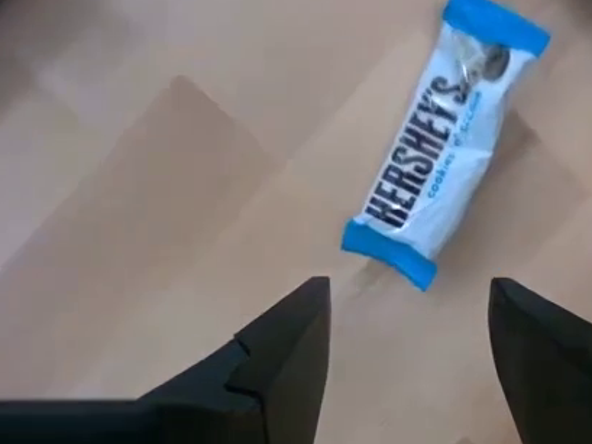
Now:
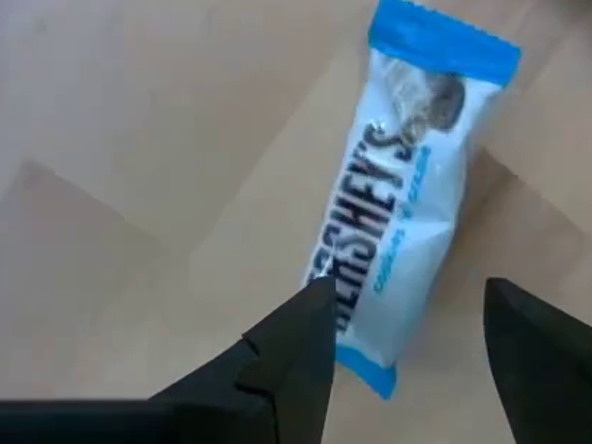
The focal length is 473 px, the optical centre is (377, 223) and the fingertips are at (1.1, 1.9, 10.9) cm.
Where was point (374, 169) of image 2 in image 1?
[436, 109]
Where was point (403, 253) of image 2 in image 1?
[452, 170]
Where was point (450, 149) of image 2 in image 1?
[496, 95]
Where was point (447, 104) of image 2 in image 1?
[496, 64]
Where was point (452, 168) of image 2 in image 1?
[496, 109]
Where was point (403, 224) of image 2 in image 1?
[454, 150]
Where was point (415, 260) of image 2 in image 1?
[462, 176]
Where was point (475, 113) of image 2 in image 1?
[515, 72]
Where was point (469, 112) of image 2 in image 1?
[511, 70]
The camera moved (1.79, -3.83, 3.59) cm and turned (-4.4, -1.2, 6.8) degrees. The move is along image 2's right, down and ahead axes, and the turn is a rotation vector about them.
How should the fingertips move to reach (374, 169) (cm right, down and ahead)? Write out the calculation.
Match in image 1: (436, 109)
Lens distortion: small
Corrected for the turn = (436, 109) rotated by (4.4, 1.2, -6.8) degrees = (431, 62)
Shift in y = 62 - 169 = -107 px
Pixels from centre = 62 - 223 = -161 px
Depth = (focal length × move down - pixels from centre × move ahead) / shift = (473 × (-3.83) - (-161) × 3.59) / (-107) = (-1811.59 - (-577.99)) / (-107) = -1233.6 / (-107) = 11.5 cm
Right of the camera = (x - centre x) × depth / focal length = (374 - 377) × 11.5 / 473 = -0.1 cm
Down from the camera = (y - centre y) × depth / focal length = (169 - 223) × 11.5 / 473 = -1.3 cm
From the fingertips = (right, down, depth) - fingertips = (-0.1, -1.3, 11.5) - (1.1, 1.9, 10.9) = (-1.2, -3.2, 0.6) cm
Would closing now pinch that exact spot? no
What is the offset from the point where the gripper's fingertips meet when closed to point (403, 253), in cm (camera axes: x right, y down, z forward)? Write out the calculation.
Match in image 1: (452, 170)
Lens distortion: small
Corrected for the turn = (452, 170) rotated by (4.4, 1.2, -6.8) degrees = (454, 123)
Shift in y = 123 - 253 = -130 px
Pixels from centre = 123 - 223 = -100 px
Depth = (focal length × move down - pixels from centre × move ahead) / shift = (473 × (-3.83) - (-100) × 3.59) / (-130) = (-1811.59 - (-359)) / (-130) = -1452.59 / (-130) = 11.2 cm
Right of the camera = (x - centre x) × depth / focal length = (403 - 377) × 11.2 / 473 = 0.6 cm
Down from the camera = (y - centre y) × depth / focal length = (253 - 223) × 11.2 / 473 = 0.7 cm
From the fingertips = (right, down, depth) - fingertips = (0.6, 0.7, 11.2) - (1.1, 1.9, 10.9) = (-0.5, -1.2, 0.3) cm
Would closing now pinch that exact spot? maybe
